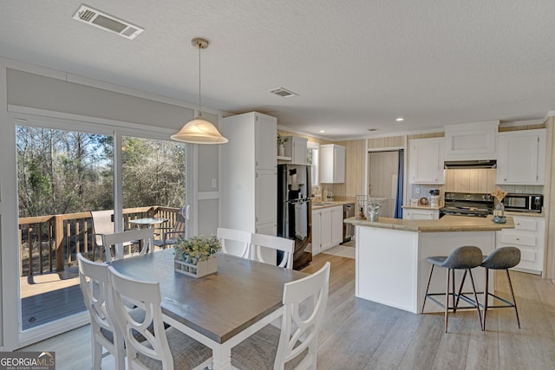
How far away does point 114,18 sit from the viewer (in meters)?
1.71

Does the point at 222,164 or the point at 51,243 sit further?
the point at 222,164

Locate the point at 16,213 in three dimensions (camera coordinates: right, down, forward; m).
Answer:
(-2.24, 0.25, 2.36)

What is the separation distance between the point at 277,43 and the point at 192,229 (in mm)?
2632

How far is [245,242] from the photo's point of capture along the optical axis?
2.68 m

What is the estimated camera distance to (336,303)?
10.5ft

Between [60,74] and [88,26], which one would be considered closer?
[88,26]

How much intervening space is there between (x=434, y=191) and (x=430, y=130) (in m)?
1.20

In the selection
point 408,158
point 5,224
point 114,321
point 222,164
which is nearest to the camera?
point 114,321

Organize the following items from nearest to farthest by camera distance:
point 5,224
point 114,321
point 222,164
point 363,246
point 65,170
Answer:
1. point 114,321
2. point 5,224
3. point 65,170
4. point 363,246
5. point 222,164

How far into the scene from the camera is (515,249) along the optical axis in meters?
2.59

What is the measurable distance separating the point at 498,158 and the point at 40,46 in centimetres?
600

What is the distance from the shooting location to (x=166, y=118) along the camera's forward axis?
11.3 feet

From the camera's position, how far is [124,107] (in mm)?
3039

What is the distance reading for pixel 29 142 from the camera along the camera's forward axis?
2484 millimetres

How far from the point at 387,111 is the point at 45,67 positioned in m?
3.99

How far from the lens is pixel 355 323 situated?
9.11 feet

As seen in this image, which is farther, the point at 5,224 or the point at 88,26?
the point at 5,224

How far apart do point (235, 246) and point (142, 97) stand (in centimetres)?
226

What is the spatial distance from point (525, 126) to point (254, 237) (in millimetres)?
5076

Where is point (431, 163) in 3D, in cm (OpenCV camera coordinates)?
(295, -41, 527)

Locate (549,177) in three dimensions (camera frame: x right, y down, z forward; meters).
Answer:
(3.98, -0.11, 4.03)

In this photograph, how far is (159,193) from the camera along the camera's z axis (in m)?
3.48
